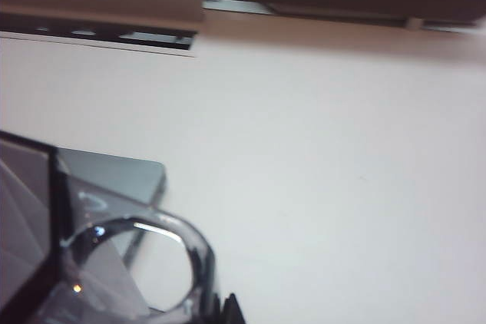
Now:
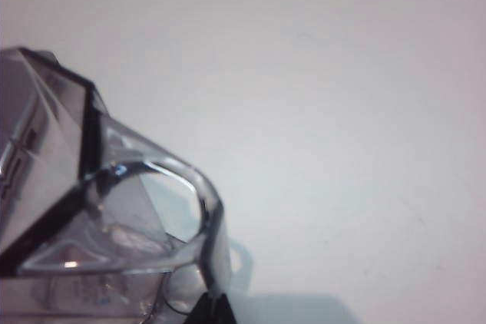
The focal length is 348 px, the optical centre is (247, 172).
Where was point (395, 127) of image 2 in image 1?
[440, 276]
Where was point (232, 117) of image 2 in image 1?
[304, 243]
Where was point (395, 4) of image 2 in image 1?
[434, 163]
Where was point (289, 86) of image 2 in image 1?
[351, 222]
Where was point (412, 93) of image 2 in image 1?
[452, 247]
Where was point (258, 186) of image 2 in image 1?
[328, 312]
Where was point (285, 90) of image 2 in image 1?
[347, 226]
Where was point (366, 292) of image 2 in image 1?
out of view
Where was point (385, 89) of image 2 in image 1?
[430, 239]
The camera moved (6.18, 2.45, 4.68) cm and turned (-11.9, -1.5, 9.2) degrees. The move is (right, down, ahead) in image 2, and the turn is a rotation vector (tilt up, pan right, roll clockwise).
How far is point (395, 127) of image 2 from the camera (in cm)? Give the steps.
In image 1: (440, 276)
Lens distortion: small
Without the rotation = (440, 276) rotated by (11.9, 1.5, -9.2) degrees = (454, 170)
Shift in x = 454 - 395 = 59 px
Pixels from centre = 454 - 247 = 207 px
Depth = (focal length * move right - pixels from centre * move ahead) / shift = (348 * 6.18 - 207 * 4.68) / 59 = (2150.64 - 968.76) / 59 = 1181.88 / 59 = 20.0 cm
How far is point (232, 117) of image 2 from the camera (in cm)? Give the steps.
In image 1: (304, 243)
Lens distortion: small
Without the rotation = (304, 243) rotated by (11.9, 1.5, -9.2) degrees = (317, 160)
Shift in x = 317 - 232 = 85 px
Pixels from centre = 317 - 247 = 70 px
Depth = (focal length * move right - pixels from centre * move ahead) / shift = (348 * 6.18 - 70 * 4.68) / 85 = (2150.64 - 327.6) / 85 = 1823.04 / 85 = 21.4 cm
